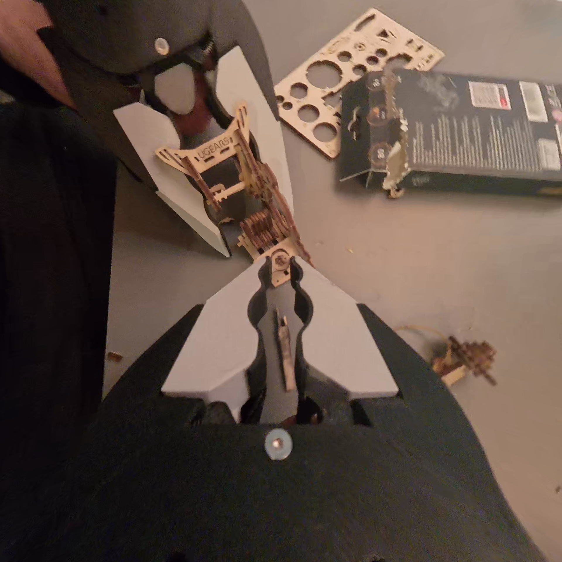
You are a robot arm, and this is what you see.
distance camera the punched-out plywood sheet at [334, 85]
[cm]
22.5 centimeters

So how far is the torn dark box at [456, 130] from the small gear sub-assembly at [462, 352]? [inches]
6.5 inches

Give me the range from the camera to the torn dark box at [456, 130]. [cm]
18.1 centimeters

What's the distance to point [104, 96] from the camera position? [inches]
4.6 inches

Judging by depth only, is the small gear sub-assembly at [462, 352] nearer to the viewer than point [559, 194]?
yes

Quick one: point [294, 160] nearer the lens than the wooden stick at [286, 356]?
no

